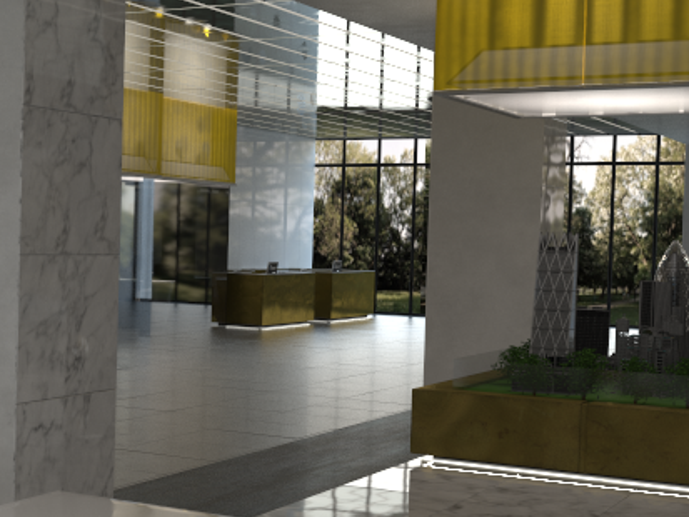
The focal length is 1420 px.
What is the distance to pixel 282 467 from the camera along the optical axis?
15978 millimetres

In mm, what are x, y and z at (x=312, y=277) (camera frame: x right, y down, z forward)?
(-981, 558, 42860)

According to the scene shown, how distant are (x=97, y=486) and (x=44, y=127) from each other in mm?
2707

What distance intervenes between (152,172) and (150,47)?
8.44 m

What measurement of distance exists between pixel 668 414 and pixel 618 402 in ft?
2.10

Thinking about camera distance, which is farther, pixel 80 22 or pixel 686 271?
pixel 686 271

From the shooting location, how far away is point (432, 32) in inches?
809

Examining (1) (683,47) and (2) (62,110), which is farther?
(1) (683,47)

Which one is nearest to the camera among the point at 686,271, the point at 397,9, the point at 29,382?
the point at 29,382

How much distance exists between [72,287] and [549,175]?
1357cm

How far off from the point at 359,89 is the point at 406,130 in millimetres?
12948

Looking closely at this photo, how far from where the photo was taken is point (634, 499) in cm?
1548

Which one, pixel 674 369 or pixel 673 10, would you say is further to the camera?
pixel 674 369

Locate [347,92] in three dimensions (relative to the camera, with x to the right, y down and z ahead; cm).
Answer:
(1, -384, 3432)

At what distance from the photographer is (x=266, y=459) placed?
16492 millimetres

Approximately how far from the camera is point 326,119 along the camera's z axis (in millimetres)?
42028

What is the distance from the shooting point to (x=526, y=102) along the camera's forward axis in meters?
17.7

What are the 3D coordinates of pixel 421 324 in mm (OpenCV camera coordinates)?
(2112, 1978, 44938)

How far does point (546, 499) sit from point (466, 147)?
8.48 m

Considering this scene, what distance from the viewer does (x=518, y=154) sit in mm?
22321

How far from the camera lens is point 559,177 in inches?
912

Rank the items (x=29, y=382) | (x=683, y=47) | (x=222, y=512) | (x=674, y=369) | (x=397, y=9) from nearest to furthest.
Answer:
(x=29, y=382)
(x=222, y=512)
(x=683, y=47)
(x=674, y=369)
(x=397, y=9)

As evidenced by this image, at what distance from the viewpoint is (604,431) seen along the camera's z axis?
16.3 metres
